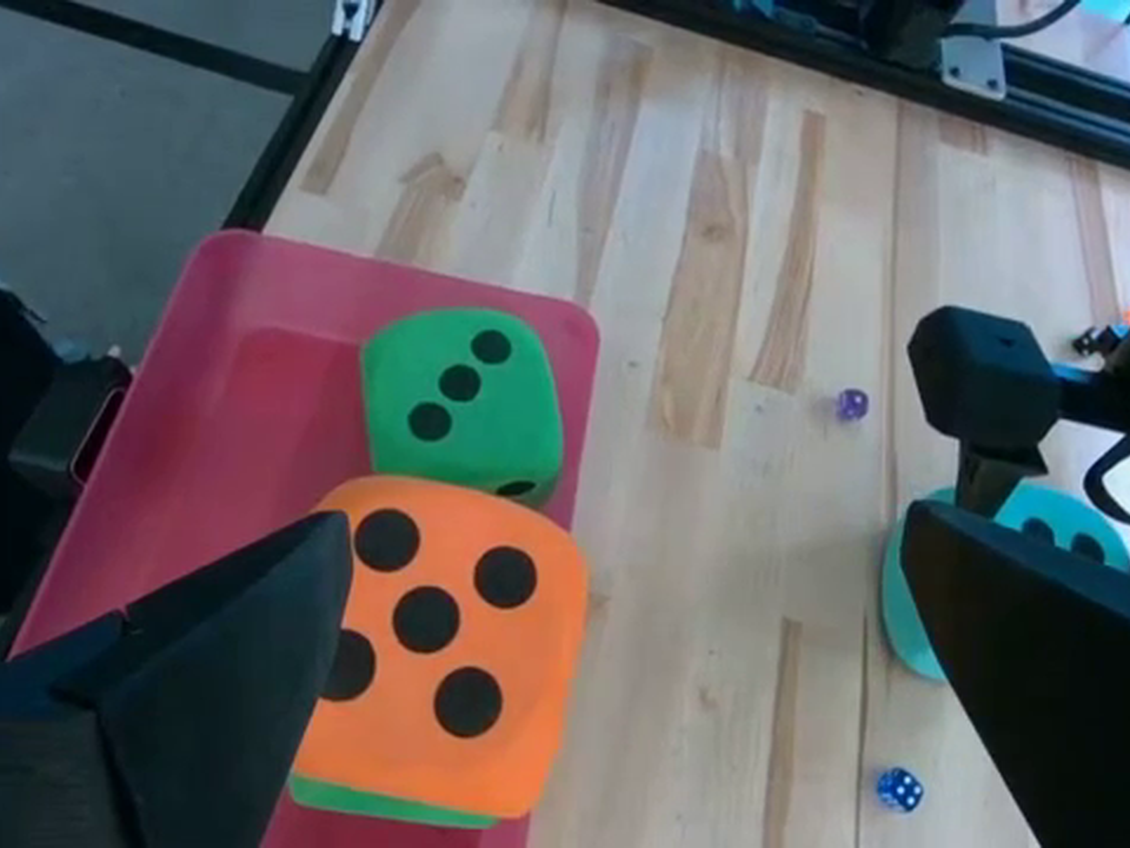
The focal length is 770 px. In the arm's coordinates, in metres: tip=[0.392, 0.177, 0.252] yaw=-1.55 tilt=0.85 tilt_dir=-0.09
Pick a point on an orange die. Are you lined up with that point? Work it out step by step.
Orange die: pixel (431, 731)
Spot straight below the gripper: (566, 674)
Offset right in the image ~ -0.033 m
Offset up in the image ~ -0.014 m
Image right, in the arm's axes = (cos(yaw), sin(yaw)) = (cos(-1.55), sin(-1.55)) = (0.021, -1.000)
Image up, in the arm's axes = (-sin(yaw), cos(yaw)) = (1.000, 0.021)
Move = offset right * image right + offset up * image up = -0.033 * (0.021, -1.000) + (-0.014) * (1.000, 0.021) = (-0.015, 0.033) m
Target = tip + move = (0.392, 0.177) + (-0.015, 0.033) = (0.377, 0.210) m
Distance to move = sqrt((-0.015)**2 + 0.033**2) = 0.036 m
Lined up (within 0.02 m)? 0.036 >= 0.02, so no
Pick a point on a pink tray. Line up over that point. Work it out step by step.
Pink tray: pixel (238, 434)
Spot straight below the gripper: (566, 674)
Offset right in the image ~ -0.144 m
Offset up in the image ~ 0.132 m
Image right, in the arm's axes = (cos(yaw), sin(yaw)) = (cos(-1.55), sin(-1.55)) = (0.021, -1.000)
Image up, in the arm's axes = (-sin(yaw), cos(yaw)) = (1.000, 0.021)
Move = offset right * image right + offset up * image up = -0.144 * (0.021, -1.000) + 0.132 * (1.000, 0.021) = (0.129, 0.147) m
Target = tip + move = (0.392, 0.177) + (0.129, 0.147) = (0.521, 0.324) m
Distance to move = sqrt(0.129**2 + 0.147**2) = 0.196 m
Lined up before the move (within 0.02 m)? 0.196 >= 0.02, so no
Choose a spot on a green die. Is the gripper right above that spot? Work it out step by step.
Green die: pixel (460, 380)
Spot straight below the gripper: (566, 674)
Offset right in the image ~ -0.036 m
Offset up in the image ~ 0.126 m
Image right, in the arm's axes = (cos(yaw), sin(yaw)) = (cos(-1.55), sin(-1.55)) = (0.021, -1.000)
Image up, in the arm's axes = (-sin(yaw), cos(yaw)) = (1.000, 0.021)
Move = offset right * image right + offset up * image up = -0.036 * (0.021, -1.000) + 0.126 * (1.000, 0.021) = (0.125, 0.039) m
Target = tip + move = (0.392, 0.177) + (0.125, 0.039) = (0.517, 0.216) m
Distance to move = sqrt(0.125**2 + 0.039**2) = 0.131 m
Lined up (within 0.02 m)? 0.131 >= 0.02, so no
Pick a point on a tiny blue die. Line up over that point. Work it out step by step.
Tiny blue die: pixel (898, 787)
Spot straight below the gripper: (566, 674)
Offset right in the image ~ 0.171 m
Offset up in the image ~ -0.022 m
Image right, in the arm's axes = (cos(yaw), sin(yaw)) = (cos(-1.55), sin(-1.55)) = (0.021, -1.000)
Image up, in the arm's axes = (-sin(yaw), cos(yaw)) = (1.000, 0.021)
Move = offset right * image right + offset up * image up = 0.171 * (0.021, -1.000) + (-0.022) * (1.000, 0.021) = (-0.018, -0.171) m
Target = tip + move = (0.392, 0.177) + (-0.018, -0.171) = (0.374, 0.006) m
Distance to move = sqrt((-0.018)**2 + (-0.171)**2) = 0.172 m
Lined up before the move (within 0.02 m)? 0.172 >= 0.02, so no
